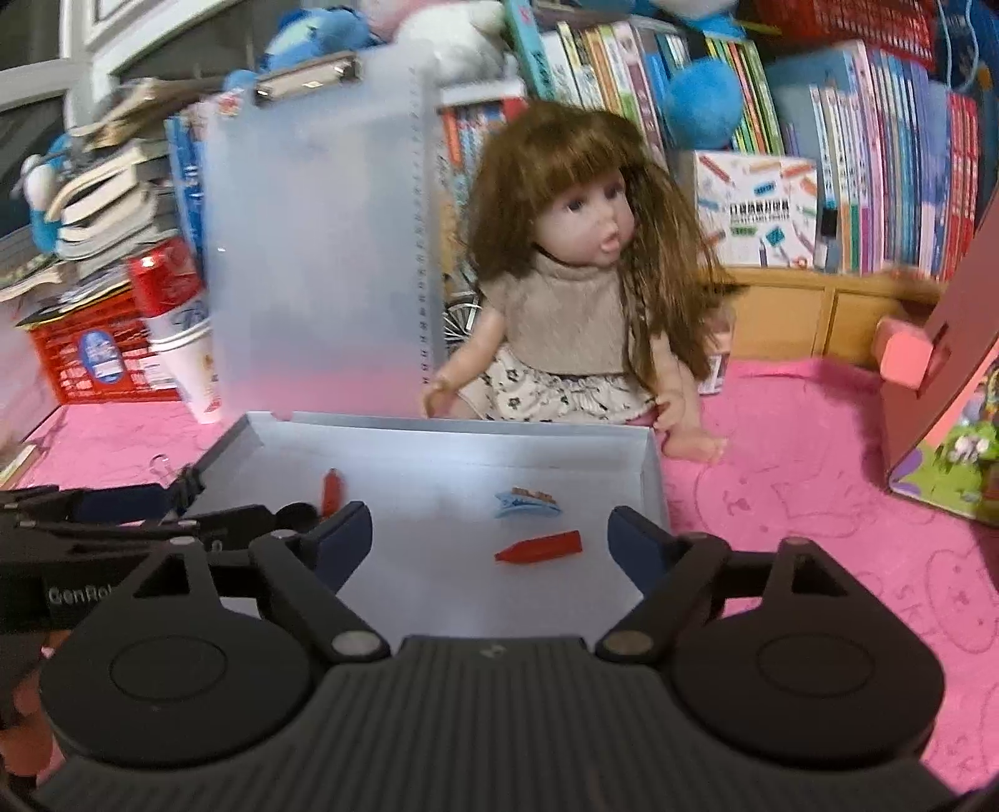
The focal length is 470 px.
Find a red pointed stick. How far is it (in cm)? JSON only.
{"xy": [546, 548], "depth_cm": 23.3}
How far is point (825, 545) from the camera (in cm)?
20.9
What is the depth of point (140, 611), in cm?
5.1
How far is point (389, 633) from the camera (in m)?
0.202
